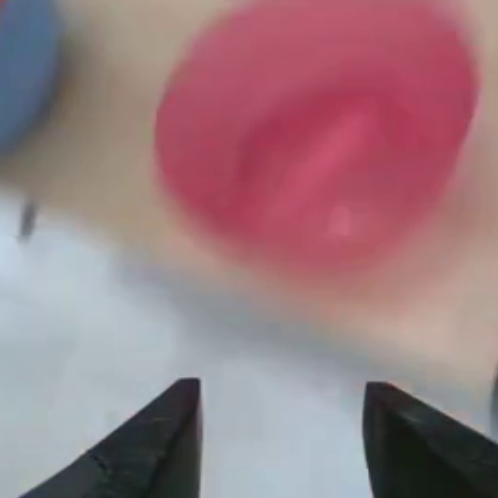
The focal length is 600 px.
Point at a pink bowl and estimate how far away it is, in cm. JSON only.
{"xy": [318, 137], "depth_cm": 24.0}
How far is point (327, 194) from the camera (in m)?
0.238
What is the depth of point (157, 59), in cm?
30.7
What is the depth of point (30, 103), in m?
0.300
